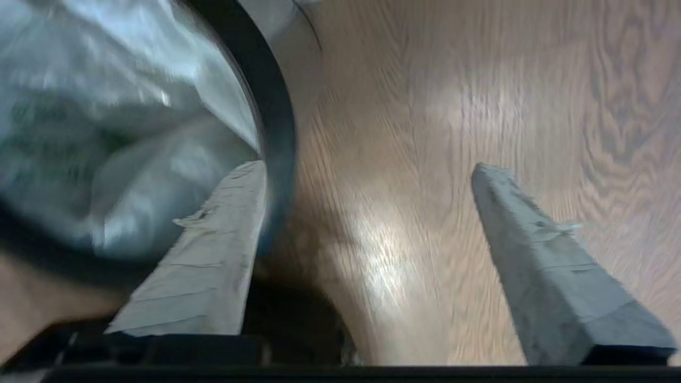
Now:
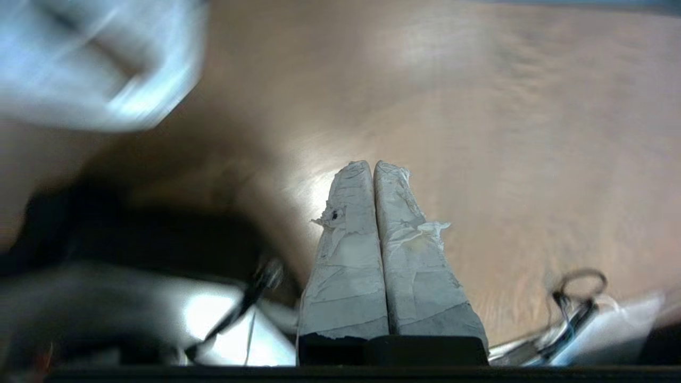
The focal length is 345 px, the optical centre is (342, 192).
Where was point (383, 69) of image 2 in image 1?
[471, 175]
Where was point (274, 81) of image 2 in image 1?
[369, 181]
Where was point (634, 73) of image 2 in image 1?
out of view
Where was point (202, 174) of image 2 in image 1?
[290, 257]
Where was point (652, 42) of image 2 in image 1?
out of view
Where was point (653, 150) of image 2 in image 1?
out of view
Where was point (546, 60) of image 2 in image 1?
[633, 172]
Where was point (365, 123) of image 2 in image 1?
[447, 221]
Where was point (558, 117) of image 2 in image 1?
[645, 225]
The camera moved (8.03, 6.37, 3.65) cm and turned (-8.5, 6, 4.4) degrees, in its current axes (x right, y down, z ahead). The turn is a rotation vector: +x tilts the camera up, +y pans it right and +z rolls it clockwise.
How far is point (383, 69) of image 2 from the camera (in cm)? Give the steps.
In image 1: (471, 175)
Lens distortion: small
Corrected for the turn = (471, 175) rotated by (8.5, -6, -4.4) degrees = (430, 116)
Disparity in x = 430 - 383 = 47 px
Pixels from centre = 430 - 342 = 88 px
Depth = (focal length * move right - pixels from centre * move ahead) / disparity = (345 * 8.03 - 88 * 3.65) / 47 = (2770.35 - 321.2) / 47 = 2449.15 / 47 = 52.1 cm
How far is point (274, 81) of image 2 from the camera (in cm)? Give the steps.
In image 1: (369, 181)
Lens distortion: small
Corrected for the turn = (369, 181) rotated by (8.5, -6, -4.4) degrees = (330, 129)
Disparity in x = 330 - 274 = 56 px
Pixels from centre = 330 - 342 = -12 px
Depth = (focal length * move right - pixels from centre * move ahead) / disparity = (345 * 8.03 - (-12) * 3.65) / 56 = (2770.35 - (-43.8)) / 56 = 2814.15 / 56 = 50.3 cm
